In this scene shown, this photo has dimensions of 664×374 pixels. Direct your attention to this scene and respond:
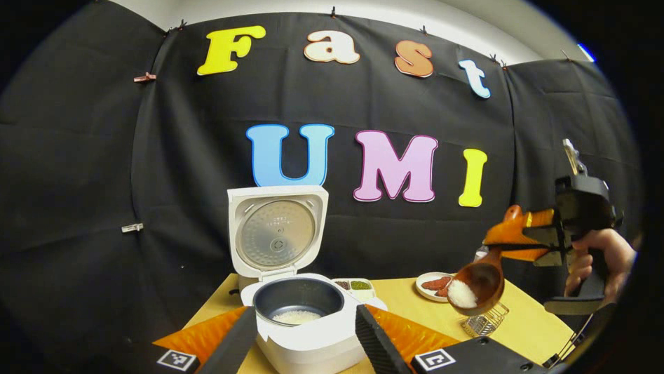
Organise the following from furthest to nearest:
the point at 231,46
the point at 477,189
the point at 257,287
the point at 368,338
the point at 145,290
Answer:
the point at 477,189 → the point at 231,46 → the point at 145,290 → the point at 257,287 → the point at 368,338

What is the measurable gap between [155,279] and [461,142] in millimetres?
1556

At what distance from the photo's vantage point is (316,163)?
32.42 inches

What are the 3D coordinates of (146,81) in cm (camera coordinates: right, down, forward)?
(-81.1, -58.7, 64.6)

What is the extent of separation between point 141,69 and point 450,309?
64.56 inches

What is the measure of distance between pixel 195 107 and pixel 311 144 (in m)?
0.526

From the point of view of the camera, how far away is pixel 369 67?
2.737 ft

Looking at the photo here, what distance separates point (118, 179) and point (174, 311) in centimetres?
74.8

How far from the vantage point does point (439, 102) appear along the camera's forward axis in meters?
0.875

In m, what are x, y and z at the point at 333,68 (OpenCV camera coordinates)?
(0.023, -0.564, 0.819)

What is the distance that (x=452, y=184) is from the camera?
89.6 cm

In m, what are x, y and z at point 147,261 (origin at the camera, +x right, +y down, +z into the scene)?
(-0.780, 0.349, 0.664)

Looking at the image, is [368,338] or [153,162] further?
[153,162]

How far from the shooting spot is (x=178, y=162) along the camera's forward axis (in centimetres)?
74.3

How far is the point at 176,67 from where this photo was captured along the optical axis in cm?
71.6

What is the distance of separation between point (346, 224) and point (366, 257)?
0.185 m

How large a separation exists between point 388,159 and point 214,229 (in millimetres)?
758

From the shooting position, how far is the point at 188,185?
2.482 feet

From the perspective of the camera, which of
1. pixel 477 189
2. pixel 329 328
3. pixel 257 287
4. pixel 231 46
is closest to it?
pixel 329 328

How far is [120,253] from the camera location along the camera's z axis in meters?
0.529

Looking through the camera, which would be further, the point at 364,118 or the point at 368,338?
the point at 364,118

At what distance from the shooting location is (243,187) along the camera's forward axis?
2.612 ft

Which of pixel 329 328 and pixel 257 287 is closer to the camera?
pixel 329 328
